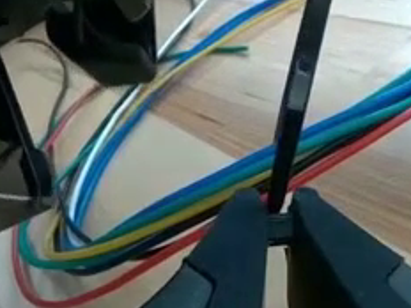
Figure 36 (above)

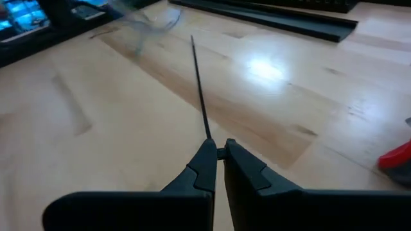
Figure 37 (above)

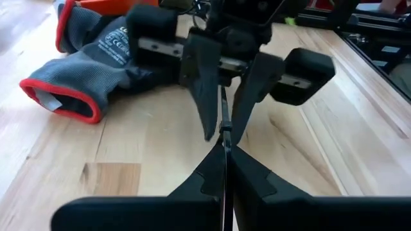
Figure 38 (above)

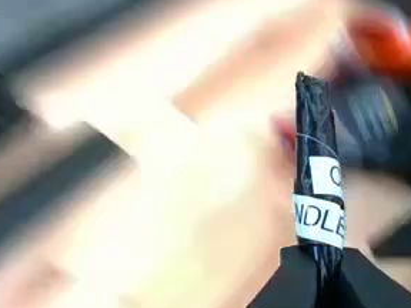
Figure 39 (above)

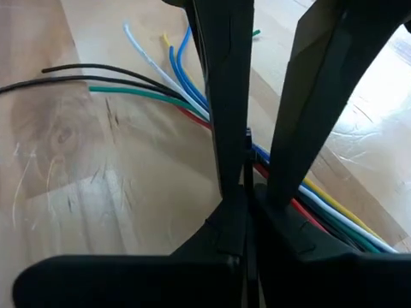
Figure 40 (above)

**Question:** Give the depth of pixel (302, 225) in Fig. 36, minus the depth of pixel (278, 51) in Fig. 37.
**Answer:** -18.2 cm.

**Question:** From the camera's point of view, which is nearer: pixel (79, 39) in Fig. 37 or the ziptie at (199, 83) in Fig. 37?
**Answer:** The ziptie at (199, 83) in Fig. 37.

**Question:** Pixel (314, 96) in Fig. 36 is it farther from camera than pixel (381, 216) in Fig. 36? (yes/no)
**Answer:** Yes.

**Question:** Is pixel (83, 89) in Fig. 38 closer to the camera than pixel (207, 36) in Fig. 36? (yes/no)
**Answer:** Yes.

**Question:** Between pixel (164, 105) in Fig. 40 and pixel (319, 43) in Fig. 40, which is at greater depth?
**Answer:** Pixel (164, 105) in Fig. 40.

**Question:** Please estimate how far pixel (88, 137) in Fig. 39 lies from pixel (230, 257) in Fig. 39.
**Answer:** 19.1 cm.

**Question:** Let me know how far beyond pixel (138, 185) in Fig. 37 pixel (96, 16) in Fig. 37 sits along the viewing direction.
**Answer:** 27.6 cm.

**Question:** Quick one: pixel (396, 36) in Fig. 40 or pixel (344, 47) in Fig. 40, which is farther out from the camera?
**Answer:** Pixel (396, 36) in Fig. 40.

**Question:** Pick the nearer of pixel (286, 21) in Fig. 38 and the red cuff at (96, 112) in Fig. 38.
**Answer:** The red cuff at (96, 112) in Fig. 38.

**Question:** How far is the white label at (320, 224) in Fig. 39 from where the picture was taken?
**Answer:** 9.7 cm.

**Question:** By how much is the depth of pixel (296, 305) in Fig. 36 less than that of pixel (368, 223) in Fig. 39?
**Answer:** 35.5 cm.

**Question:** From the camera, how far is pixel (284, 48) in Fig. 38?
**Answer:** 38.7 cm.

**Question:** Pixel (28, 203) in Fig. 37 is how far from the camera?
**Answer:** 17.0 cm.

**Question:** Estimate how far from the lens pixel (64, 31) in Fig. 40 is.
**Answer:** 18.9 cm.

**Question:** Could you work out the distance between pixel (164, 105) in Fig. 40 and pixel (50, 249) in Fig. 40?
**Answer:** 8.0 cm.

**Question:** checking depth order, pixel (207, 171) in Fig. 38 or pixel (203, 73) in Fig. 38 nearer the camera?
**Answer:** Pixel (207, 171) in Fig. 38.

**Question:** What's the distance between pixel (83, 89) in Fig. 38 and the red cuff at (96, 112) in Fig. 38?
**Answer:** 2.3 cm.

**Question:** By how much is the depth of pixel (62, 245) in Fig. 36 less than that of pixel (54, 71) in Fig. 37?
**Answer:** 12.2 cm.

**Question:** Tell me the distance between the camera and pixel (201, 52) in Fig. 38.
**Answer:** 16.9 cm.

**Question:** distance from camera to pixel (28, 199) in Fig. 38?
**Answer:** 15.3 cm.

